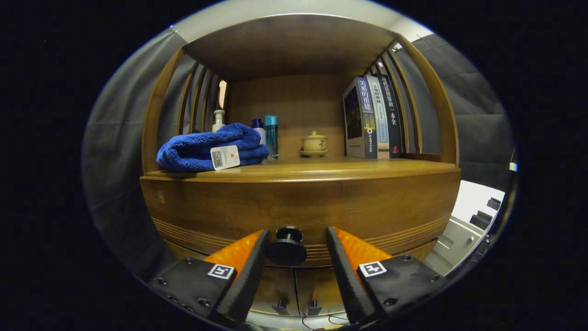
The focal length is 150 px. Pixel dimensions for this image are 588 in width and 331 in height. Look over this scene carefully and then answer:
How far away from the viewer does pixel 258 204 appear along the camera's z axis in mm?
158

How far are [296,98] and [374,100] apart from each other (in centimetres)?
29.6

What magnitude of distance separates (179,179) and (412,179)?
1.018 feet

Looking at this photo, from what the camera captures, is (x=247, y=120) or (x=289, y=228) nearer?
(x=289, y=228)

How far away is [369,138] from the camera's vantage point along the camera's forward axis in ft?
1.045

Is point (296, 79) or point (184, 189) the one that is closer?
point (184, 189)

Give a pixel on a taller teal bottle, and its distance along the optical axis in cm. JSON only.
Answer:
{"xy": [271, 136], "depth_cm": 41.7}

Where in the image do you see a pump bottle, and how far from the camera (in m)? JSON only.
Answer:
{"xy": [218, 120], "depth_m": 0.398}

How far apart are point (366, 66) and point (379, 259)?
0.619 metres

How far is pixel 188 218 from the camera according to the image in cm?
16.5

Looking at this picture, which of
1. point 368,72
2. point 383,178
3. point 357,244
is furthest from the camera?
point 368,72

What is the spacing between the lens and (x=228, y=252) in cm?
9.2

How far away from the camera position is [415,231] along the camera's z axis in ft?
0.510

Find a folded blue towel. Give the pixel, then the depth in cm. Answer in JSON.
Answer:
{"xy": [206, 149], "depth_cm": 17.7}

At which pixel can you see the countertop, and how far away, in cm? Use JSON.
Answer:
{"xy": [321, 169], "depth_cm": 16.8}

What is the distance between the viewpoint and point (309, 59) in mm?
366

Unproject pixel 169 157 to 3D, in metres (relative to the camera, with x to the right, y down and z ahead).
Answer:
(-0.154, -0.019, 0.131)

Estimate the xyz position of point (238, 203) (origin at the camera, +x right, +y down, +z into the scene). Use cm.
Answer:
(-6.8, 4.2, 15.9)

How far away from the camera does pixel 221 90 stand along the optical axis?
42.8 cm

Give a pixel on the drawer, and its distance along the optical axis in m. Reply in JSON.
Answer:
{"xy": [294, 207], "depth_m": 0.157}

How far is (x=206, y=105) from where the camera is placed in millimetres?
358

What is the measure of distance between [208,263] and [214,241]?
12.7cm
